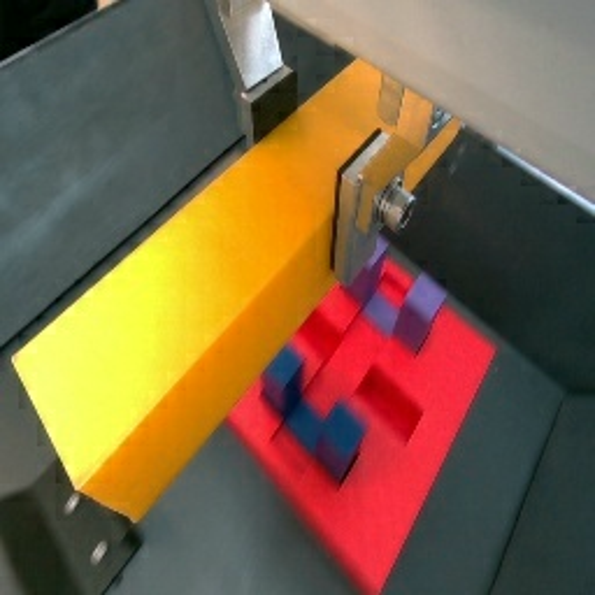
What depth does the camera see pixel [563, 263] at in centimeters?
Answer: About 35.4 centimeters.
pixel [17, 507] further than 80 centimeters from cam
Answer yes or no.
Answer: No.
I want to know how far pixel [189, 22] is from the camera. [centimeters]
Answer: Close to 55.0 centimeters.
